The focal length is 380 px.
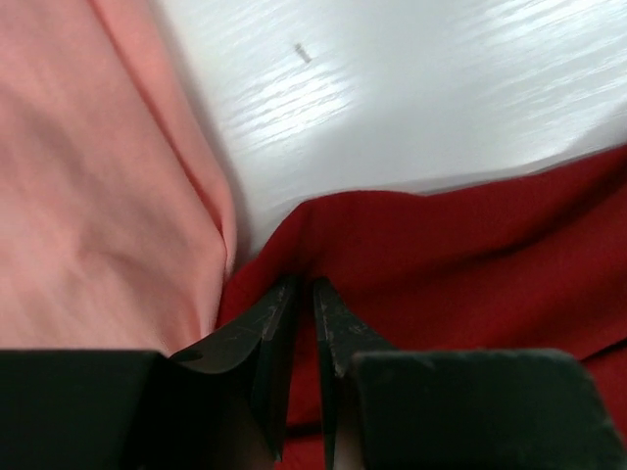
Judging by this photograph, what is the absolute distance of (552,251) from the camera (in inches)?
4.99

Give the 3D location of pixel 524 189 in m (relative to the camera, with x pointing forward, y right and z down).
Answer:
(0.123, 0.067, -0.017)

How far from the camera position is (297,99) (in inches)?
4.90

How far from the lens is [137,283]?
15.1 centimetres

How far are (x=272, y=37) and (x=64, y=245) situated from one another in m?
0.11

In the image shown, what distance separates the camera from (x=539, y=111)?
0.380 feet

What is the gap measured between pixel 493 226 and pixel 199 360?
10.2 cm

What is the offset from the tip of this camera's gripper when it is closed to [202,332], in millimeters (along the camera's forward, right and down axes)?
(6, -40, 21)

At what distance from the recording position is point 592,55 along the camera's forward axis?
0.355ft

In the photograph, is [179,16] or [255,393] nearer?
[255,393]

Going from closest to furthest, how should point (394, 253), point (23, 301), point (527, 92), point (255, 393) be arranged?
point (255, 393)
point (527, 92)
point (394, 253)
point (23, 301)

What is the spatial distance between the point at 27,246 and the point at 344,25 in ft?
0.47

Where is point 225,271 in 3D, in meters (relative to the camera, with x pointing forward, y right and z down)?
(0.148, -0.035, 0.012)

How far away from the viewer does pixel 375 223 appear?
136mm

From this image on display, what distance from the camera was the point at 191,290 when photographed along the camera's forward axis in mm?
153

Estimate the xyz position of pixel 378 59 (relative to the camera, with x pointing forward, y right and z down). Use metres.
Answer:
(0.117, 0.019, -0.056)

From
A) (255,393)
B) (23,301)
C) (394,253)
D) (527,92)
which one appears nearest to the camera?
(255,393)

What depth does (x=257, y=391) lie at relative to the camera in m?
0.08

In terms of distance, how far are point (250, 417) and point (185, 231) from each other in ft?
0.30

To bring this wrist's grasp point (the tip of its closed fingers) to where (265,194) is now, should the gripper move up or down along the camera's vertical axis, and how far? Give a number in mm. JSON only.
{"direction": "up", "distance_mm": 33}

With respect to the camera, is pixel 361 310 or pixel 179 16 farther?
pixel 361 310

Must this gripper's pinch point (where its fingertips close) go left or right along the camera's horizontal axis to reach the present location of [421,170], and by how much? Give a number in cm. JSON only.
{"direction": "right", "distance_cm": 4.1}

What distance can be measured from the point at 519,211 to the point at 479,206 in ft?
0.04

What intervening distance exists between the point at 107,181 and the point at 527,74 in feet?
0.47

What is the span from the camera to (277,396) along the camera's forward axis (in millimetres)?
107

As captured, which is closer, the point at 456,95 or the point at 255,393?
the point at 255,393

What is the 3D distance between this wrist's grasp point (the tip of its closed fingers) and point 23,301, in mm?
120
